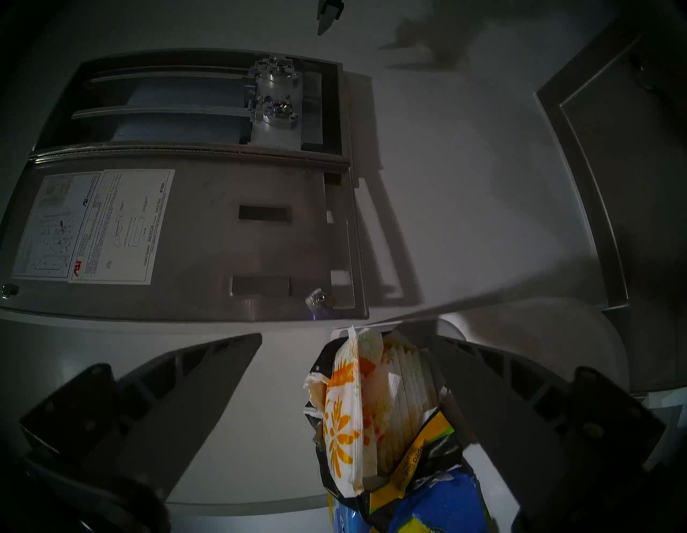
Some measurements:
How far from the camera would you say point (373,84) is? Answer: Around 643 mm
I'd like the distance from the camera to point (413,50). Answer: Around 737 mm
How far into the scene is point (431,43), counting from the camera? Answer: Around 728 mm
what depth is point (556,97) at Answer: Around 828 mm
Please estimate how far point (461,299) lies from point (339,255). Answer: Around 279 mm
